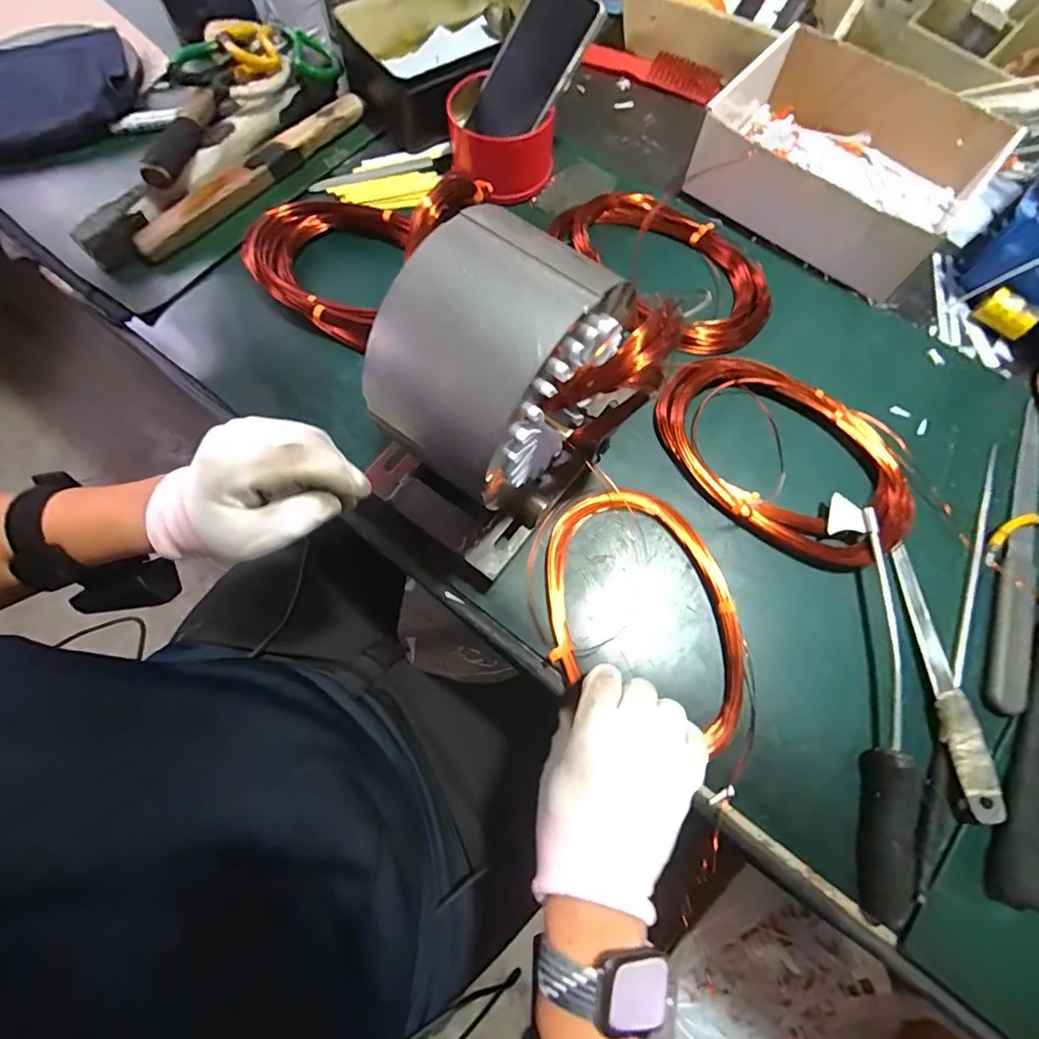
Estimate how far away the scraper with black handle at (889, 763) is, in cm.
36.3
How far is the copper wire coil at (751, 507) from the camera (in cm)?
41.8
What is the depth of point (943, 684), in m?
0.361
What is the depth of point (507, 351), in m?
0.245
